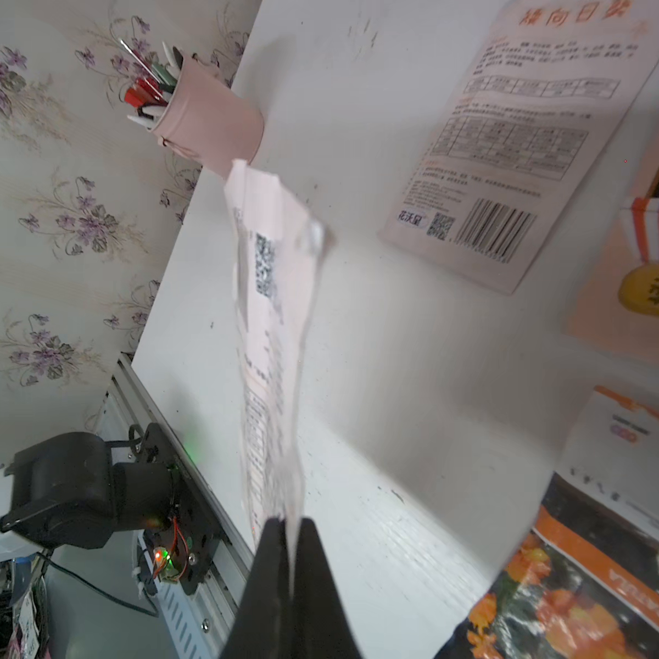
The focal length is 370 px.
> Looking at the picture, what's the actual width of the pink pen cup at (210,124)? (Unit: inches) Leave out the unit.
4.4
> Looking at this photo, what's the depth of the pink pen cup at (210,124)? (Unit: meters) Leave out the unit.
0.429
